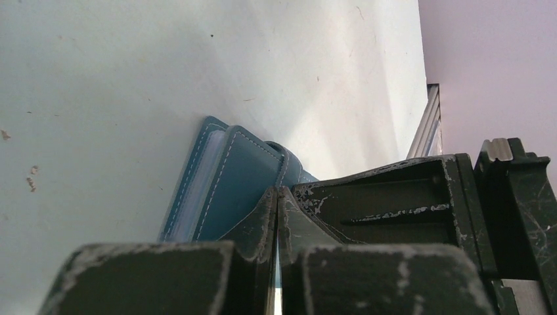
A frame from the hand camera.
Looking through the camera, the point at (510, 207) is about nine centimetres away.
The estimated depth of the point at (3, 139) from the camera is eight centimetres.
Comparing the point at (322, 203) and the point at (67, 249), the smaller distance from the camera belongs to the point at (67, 249).
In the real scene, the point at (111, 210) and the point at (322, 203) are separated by ten centimetres, point to point.
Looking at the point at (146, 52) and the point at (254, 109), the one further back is the point at (254, 109).
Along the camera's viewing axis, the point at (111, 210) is eleven centimetres out.
